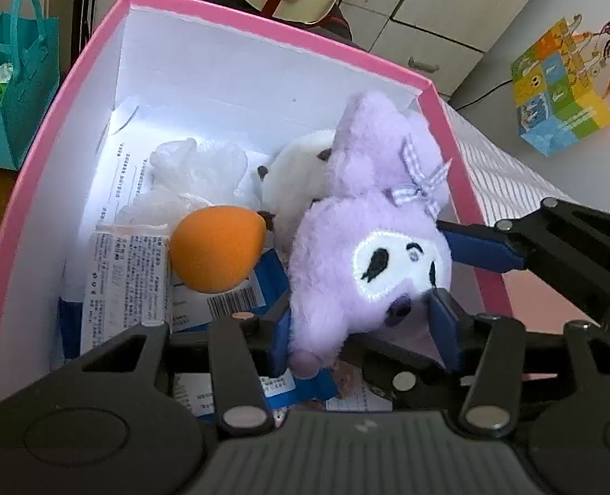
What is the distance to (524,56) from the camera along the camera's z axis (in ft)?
2.697

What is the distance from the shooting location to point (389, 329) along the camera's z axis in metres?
0.147

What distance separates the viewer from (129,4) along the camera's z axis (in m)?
0.191

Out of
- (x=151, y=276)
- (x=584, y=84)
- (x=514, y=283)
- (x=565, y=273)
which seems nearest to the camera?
(x=565, y=273)

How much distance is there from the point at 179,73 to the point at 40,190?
139 mm

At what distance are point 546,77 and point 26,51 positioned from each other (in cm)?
110.1

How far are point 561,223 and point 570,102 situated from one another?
705 mm

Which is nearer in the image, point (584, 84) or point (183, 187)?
point (183, 187)

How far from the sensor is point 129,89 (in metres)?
0.246

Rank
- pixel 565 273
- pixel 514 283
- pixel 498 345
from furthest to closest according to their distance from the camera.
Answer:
pixel 514 283 → pixel 565 273 → pixel 498 345

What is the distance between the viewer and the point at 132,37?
21.2cm

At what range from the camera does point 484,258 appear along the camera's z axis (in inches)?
6.50

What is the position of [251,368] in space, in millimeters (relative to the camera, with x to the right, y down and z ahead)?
(-12, 25, 83)

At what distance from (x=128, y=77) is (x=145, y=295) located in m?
0.150

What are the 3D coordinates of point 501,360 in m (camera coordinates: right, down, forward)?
(0.039, 0.024, 0.076)

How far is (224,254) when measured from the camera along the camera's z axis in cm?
18.5

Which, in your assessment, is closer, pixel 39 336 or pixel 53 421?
pixel 53 421

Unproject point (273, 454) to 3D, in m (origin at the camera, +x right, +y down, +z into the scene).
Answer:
(-0.006, 0.031, 0.057)

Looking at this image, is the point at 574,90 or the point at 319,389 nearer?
the point at 319,389

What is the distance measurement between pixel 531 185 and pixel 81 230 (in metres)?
0.490

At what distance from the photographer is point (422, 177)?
15.6 cm

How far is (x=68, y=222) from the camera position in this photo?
0.623ft

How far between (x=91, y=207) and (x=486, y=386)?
0.783ft
